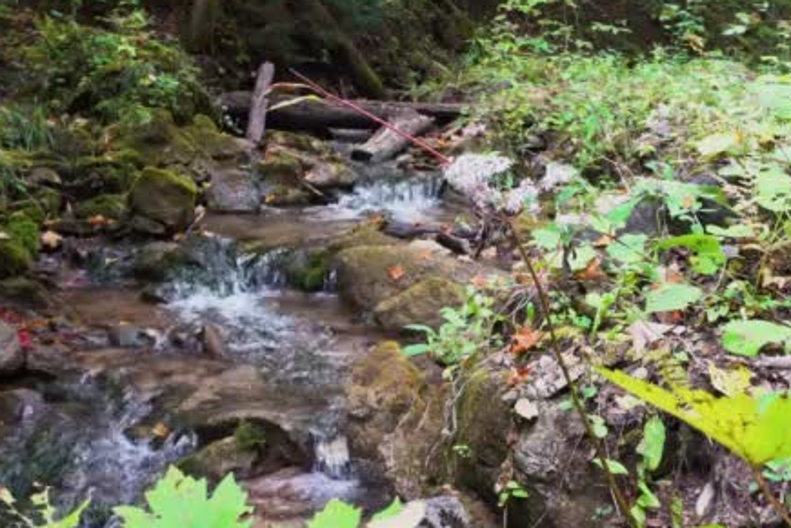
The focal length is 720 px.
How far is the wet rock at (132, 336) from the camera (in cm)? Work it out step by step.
Edge pixels: (109, 339), (150, 339)
Actual size ≈ 30.0 cm
Size in pixels = 150 - 109 = 41 px
Depth = focal length * actual size / size in pixels = 720 * 30.0 / 41 = 526.8 cm
